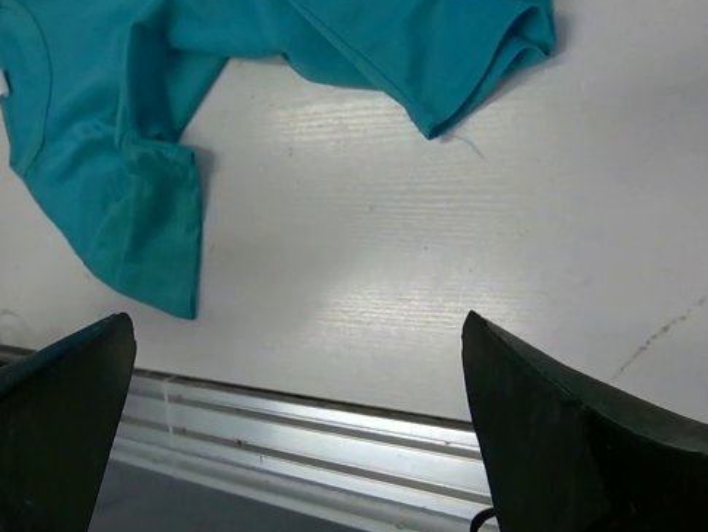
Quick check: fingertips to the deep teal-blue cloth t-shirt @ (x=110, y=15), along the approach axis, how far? Approximately 14.9 inches.
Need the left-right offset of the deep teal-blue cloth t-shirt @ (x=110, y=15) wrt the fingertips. Approximately 6.7 inches to the left.
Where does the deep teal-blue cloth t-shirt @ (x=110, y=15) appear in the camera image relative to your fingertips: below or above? The deep teal-blue cloth t-shirt @ (x=110, y=15) appears above the fingertips in the camera image.
